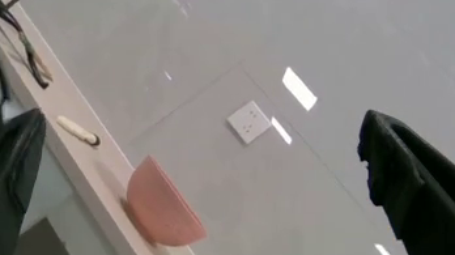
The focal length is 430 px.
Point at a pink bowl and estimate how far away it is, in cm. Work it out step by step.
Position in the image: (165, 219)
Opposite edges: (132, 176), (183, 245)
Span in pixels = sqrt((183 - 132)**2 + (245 - 176)**2) = 86 px
Real span ~ 12.2 cm
Depth = focal length * real span / span in pixels = 430 * 12.2 / 86 = 61.0 cm
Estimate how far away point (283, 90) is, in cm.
111.1
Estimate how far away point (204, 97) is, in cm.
114.7
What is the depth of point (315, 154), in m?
1.054
